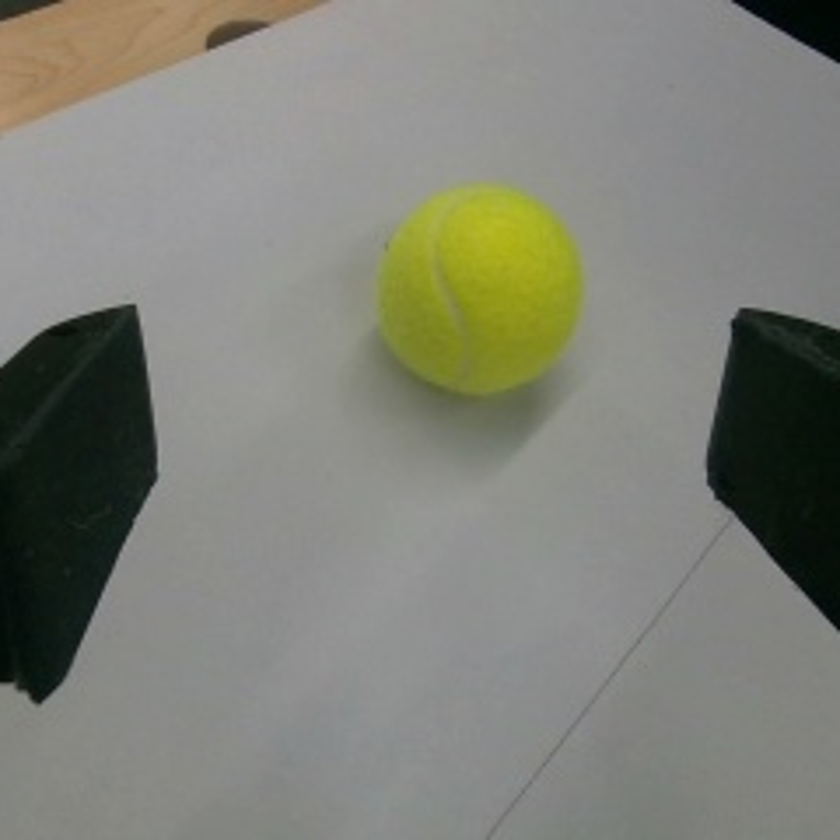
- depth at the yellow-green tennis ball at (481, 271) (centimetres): 21.7
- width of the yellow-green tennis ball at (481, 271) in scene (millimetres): 60
